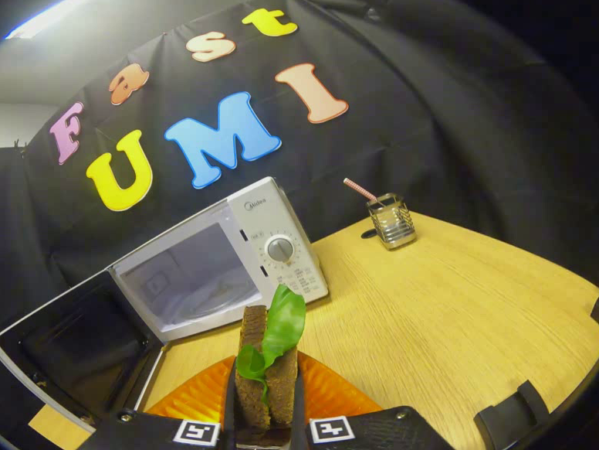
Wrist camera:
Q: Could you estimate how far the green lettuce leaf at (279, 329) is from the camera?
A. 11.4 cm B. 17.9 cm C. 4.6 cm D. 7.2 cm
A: A.
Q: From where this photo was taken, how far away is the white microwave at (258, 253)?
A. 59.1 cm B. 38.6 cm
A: B.
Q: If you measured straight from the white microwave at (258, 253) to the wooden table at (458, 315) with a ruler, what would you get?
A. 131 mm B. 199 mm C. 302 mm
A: C.
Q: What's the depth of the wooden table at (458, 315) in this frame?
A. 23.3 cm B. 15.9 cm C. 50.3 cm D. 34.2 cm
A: A.
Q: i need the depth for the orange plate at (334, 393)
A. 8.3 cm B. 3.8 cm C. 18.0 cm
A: A.
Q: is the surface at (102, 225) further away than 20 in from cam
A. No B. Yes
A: B.
